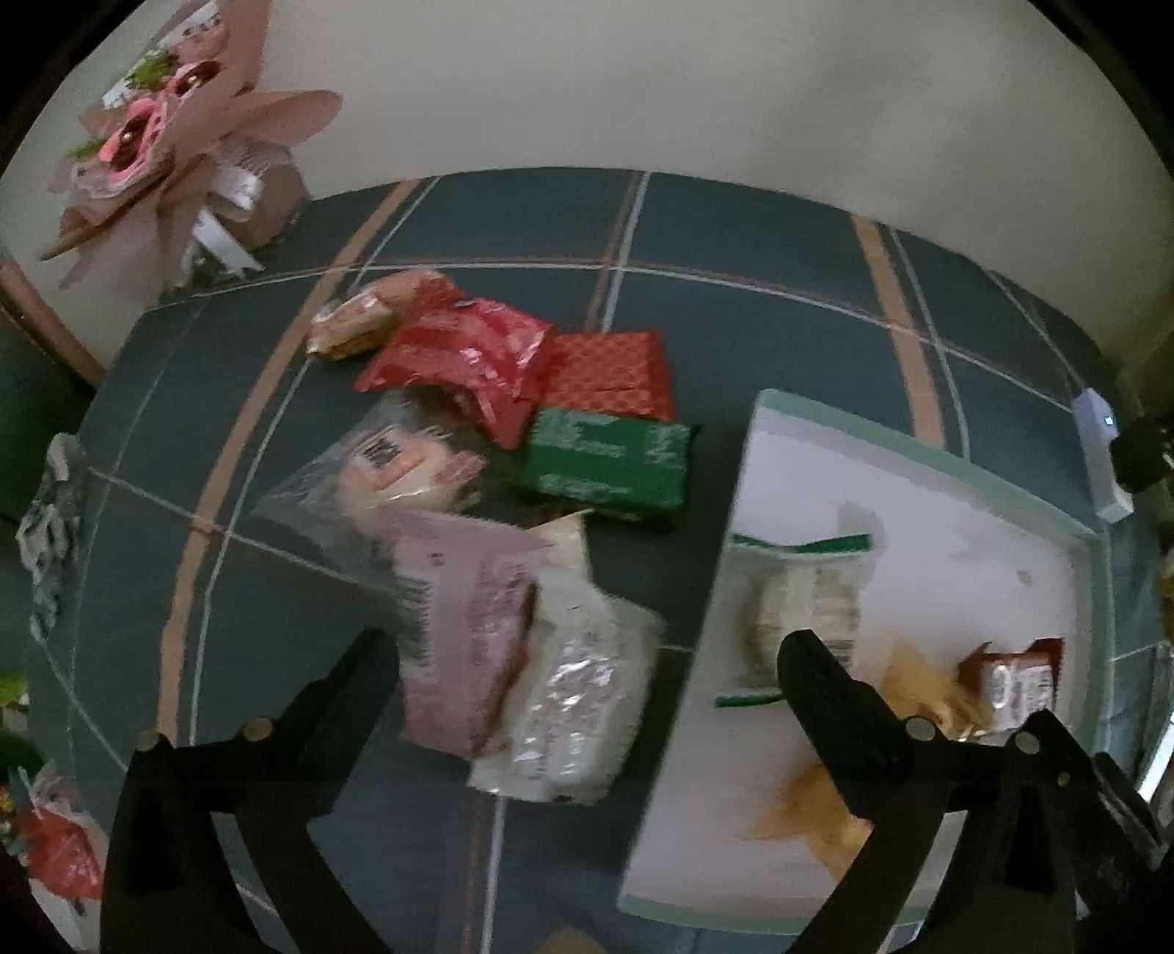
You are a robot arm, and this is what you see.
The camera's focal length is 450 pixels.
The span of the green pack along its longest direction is 0.068 m.
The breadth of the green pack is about 0.042 m.
